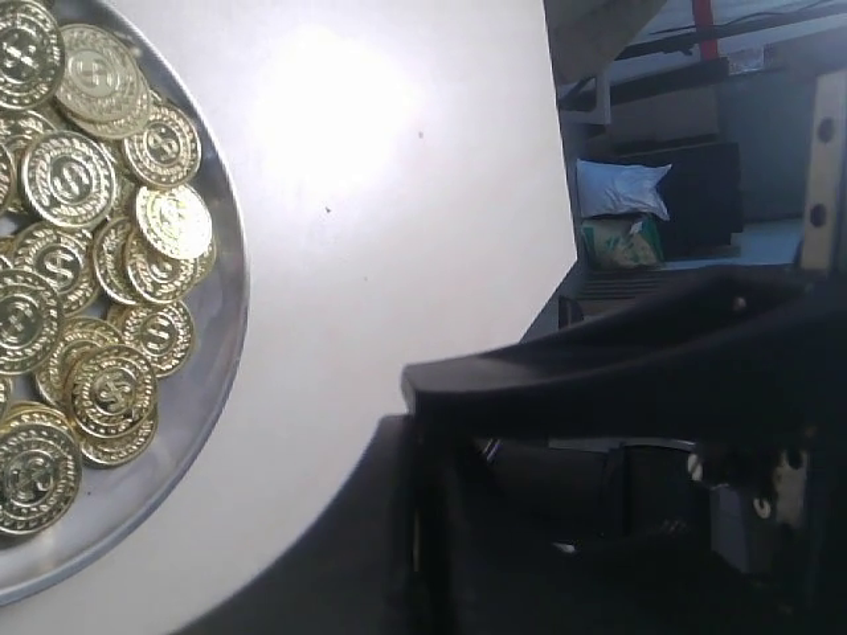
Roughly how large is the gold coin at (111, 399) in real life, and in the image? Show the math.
True span ≈ 3.2 cm
Edge pixels: (111, 345), (111, 437)
Apparent span = 437 - 345 = 92 px
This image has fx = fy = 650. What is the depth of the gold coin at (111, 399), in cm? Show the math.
Depth = focal length × true span / apparent span = 650 × 3.2 / 92 = 22.6 cm
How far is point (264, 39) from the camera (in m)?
0.323
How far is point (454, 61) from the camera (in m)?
0.521
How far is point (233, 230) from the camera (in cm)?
28.0
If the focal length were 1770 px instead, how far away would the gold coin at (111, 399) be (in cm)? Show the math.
Depth = focal length × true span / apparent span = 1770 × 3.2 / 92 = 61.6 cm
